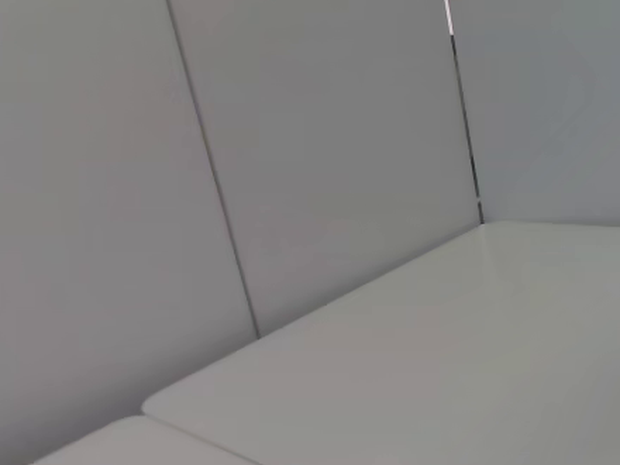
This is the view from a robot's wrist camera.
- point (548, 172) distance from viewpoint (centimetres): 106.2
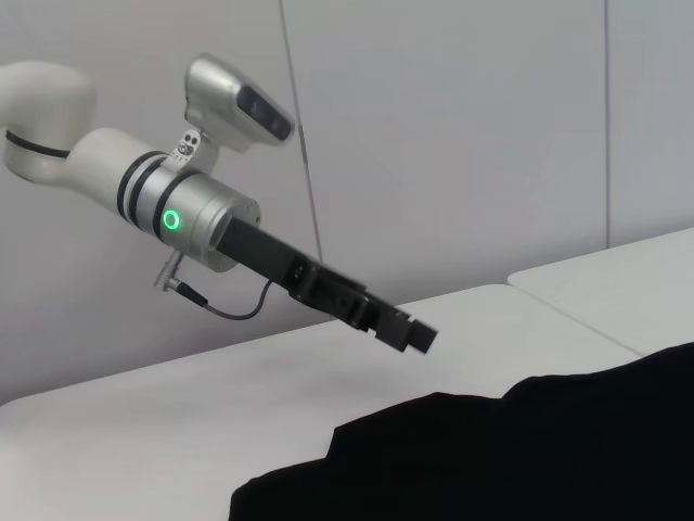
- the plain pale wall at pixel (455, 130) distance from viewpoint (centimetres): 79.2
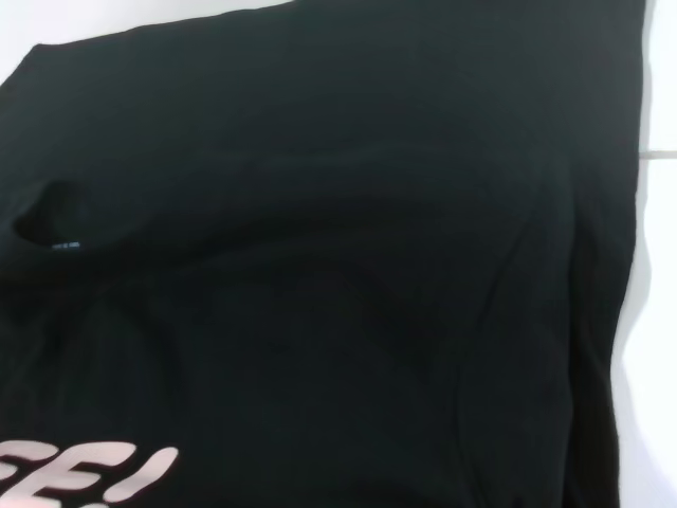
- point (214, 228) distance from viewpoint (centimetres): 35.2
